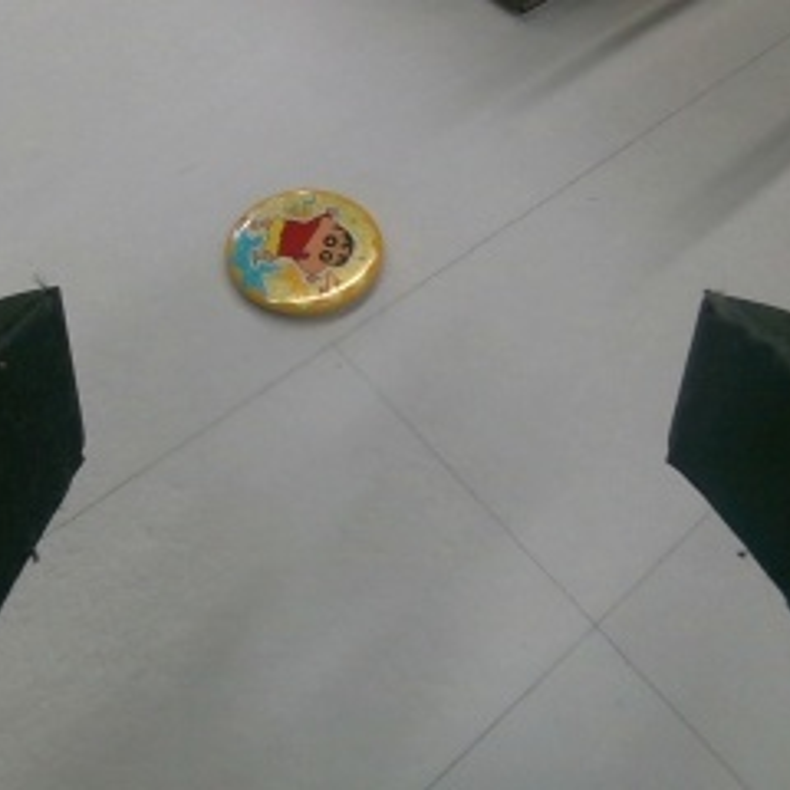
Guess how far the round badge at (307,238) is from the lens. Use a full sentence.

The camera sees the round badge at (307,238) at a depth of 7.8 in.

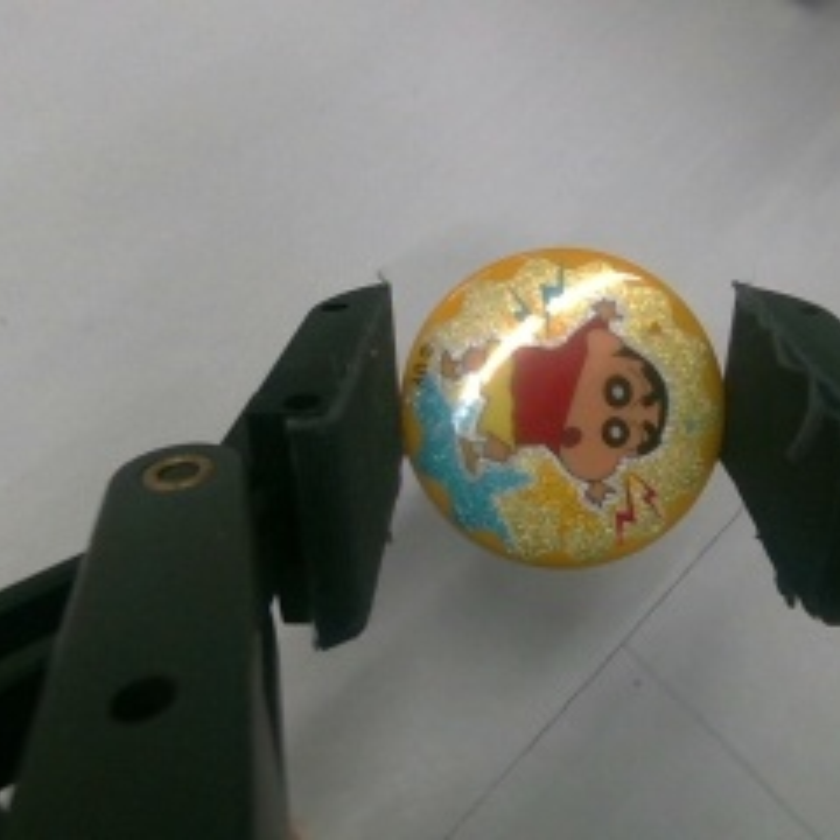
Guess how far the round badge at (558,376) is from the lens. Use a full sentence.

The camera sees the round badge at (558,376) at a depth of 3.6 in.

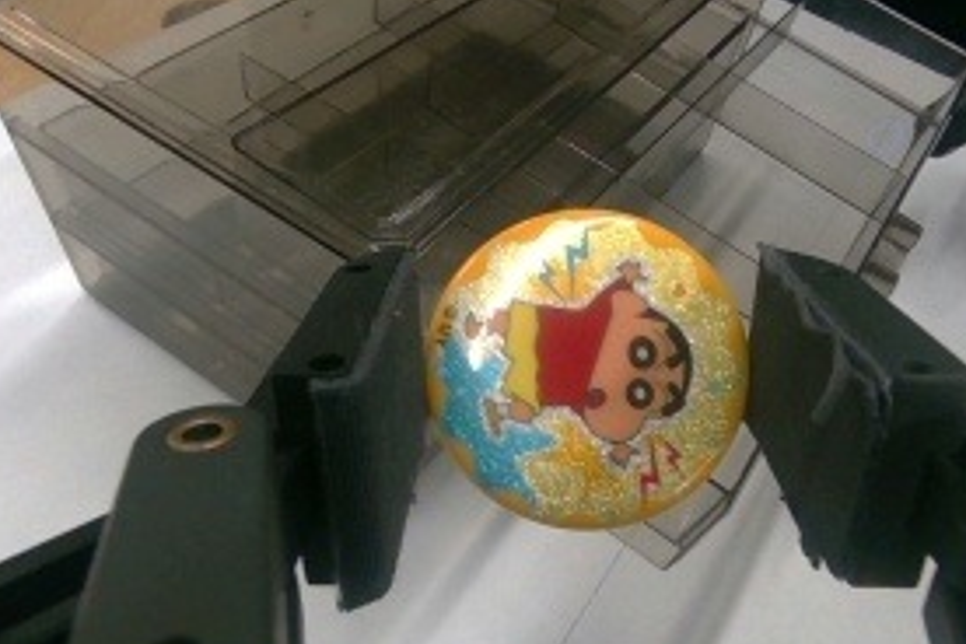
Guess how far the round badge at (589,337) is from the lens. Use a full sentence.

The camera sees the round badge at (589,337) at a depth of 3.6 in.

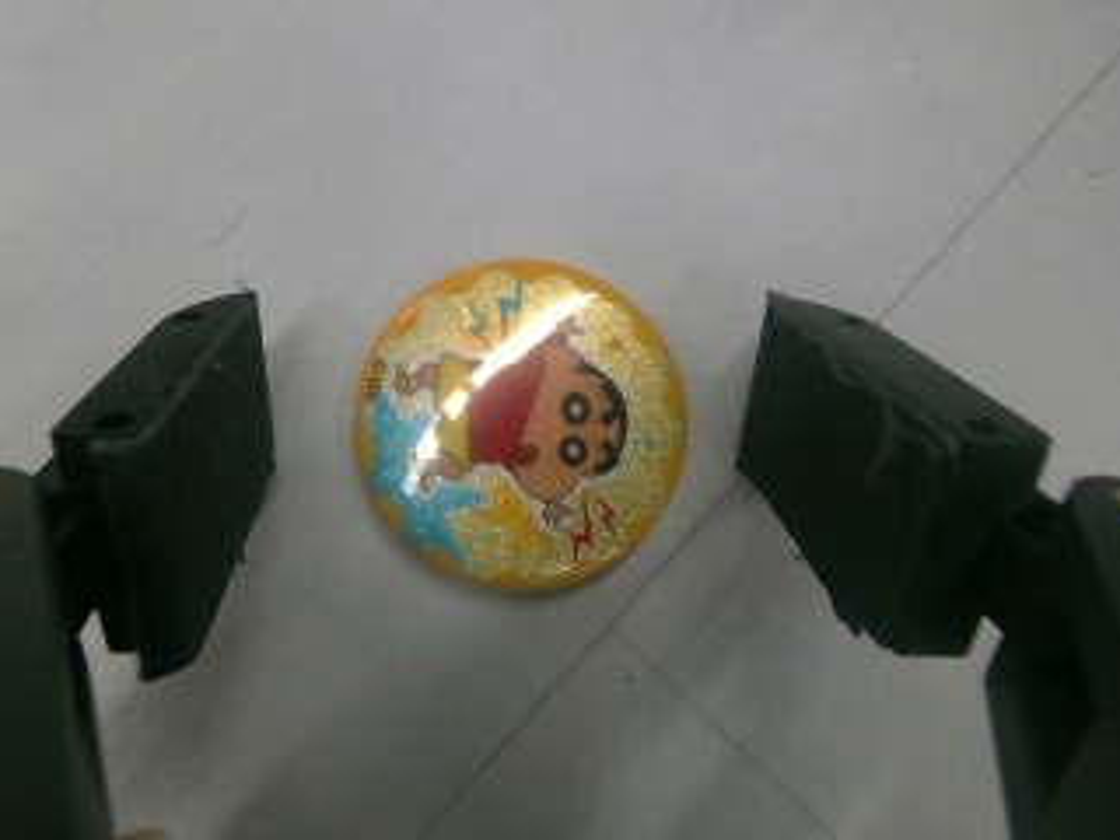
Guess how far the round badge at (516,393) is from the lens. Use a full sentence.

The camera sees the round badge at (516,393) at a depth of 3.9 in.

